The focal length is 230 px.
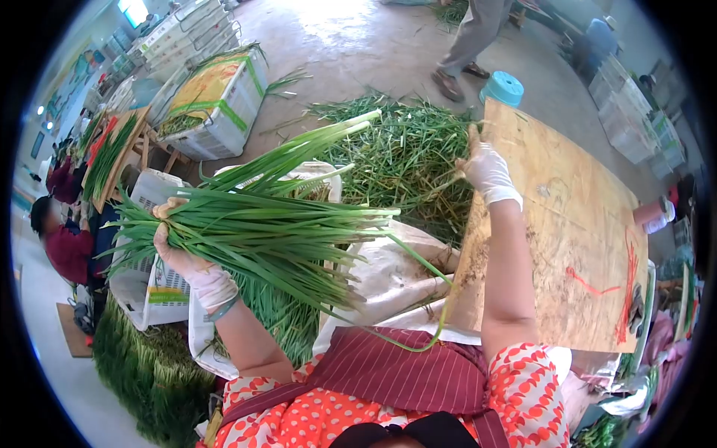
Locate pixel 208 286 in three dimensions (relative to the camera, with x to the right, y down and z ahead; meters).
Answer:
(-0.204, 0.084, 0.248)

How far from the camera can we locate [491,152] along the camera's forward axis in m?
0.306

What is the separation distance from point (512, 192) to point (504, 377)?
239 millimetres

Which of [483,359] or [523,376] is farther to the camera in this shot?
[483,359]

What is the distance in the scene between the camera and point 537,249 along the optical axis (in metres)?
0.386

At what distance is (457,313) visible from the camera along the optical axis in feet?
1.225

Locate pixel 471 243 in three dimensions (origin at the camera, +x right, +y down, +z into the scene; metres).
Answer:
(0.212, 0.038, 0.403)

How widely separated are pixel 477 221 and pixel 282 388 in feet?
1.405

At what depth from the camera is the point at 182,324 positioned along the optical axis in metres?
0.871

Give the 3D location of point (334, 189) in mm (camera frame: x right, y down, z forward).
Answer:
(-71, -91, 608)

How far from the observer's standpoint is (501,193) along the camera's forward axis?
0.269 metres

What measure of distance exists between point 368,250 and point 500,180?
0.297m

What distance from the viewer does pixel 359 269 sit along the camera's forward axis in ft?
1.516

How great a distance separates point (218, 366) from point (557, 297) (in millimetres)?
936

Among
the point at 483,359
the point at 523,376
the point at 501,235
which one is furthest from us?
the point at 501,235

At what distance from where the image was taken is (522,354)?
178 mm

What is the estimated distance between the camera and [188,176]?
1.084 metres

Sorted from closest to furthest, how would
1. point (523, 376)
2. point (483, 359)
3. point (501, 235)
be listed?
point (523, 376) < point (483, 359) < point (501, 235)

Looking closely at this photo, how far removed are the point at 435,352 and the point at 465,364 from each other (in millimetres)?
43

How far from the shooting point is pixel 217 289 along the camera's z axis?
259mm

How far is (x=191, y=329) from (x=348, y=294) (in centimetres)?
60.5
